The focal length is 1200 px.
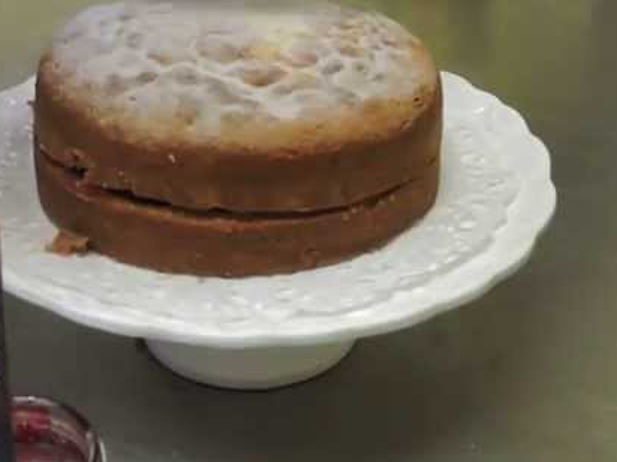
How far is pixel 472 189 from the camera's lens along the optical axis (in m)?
0.80

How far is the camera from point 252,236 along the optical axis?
709 mm

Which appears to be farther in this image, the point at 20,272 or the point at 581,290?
the point at 581,290

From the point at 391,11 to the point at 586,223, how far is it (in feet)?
1.58

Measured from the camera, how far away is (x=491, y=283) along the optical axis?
27.3 inches

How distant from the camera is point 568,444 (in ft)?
2.44

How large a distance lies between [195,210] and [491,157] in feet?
0.78

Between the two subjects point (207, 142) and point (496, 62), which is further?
point (496, 62)

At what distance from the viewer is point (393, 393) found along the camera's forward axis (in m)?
0.78

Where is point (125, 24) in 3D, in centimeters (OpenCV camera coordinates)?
(-12, -14, 80)

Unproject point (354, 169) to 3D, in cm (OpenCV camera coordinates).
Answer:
(3, -4, 73)

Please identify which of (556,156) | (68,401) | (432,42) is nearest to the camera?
(68,401)

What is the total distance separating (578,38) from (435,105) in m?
0.62

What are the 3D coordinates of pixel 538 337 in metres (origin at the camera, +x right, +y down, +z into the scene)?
(0.16, 0.07, 0.85)

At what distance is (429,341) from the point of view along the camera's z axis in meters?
0.84

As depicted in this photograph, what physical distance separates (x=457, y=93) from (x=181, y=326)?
369 mm

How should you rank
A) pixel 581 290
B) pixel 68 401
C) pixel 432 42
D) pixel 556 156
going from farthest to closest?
1. pixel 432 42
2. pixel 556 156
3. pixel 581 290
4. pixel 68 401

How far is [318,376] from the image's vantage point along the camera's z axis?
791mm

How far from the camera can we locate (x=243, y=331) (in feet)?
2.12

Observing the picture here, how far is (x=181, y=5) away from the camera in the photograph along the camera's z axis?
2.72ft

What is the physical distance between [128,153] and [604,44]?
0.78 metres

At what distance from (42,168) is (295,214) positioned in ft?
0.55

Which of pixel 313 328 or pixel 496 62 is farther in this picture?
pixel 496 62
